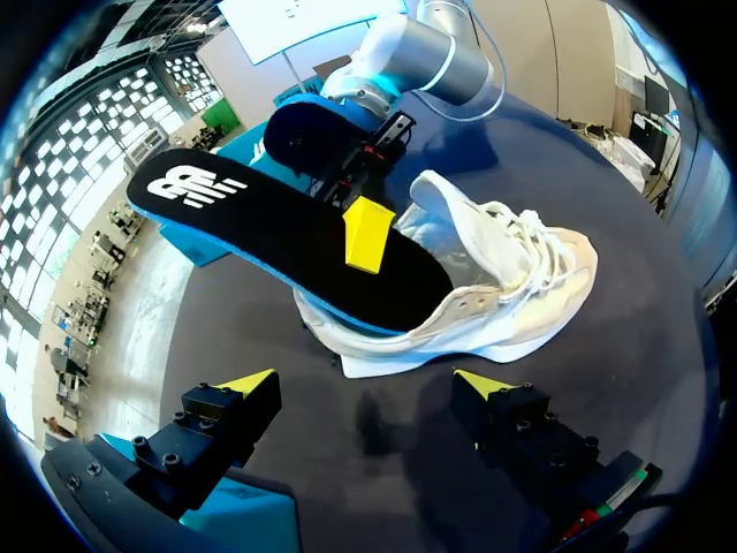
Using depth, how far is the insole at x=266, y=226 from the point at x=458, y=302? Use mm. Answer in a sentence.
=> The Euclidean distance from the insole at x=266, y=226 to the point at x=458, y=302 measures 114 millimetres.
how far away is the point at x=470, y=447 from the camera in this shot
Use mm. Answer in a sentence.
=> Relative to the camera, the point at x=470, y=447 sits at a depth of 163 millimetres.
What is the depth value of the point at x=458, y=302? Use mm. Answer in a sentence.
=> The camera is separated from the point at x=458, y=302 by 135 millimetres.
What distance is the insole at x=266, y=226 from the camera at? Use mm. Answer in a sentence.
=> Looking through the camera, the insole at x=266, y=226 is about 114 millimetres away.
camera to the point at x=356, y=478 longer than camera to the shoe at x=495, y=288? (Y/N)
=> Y.
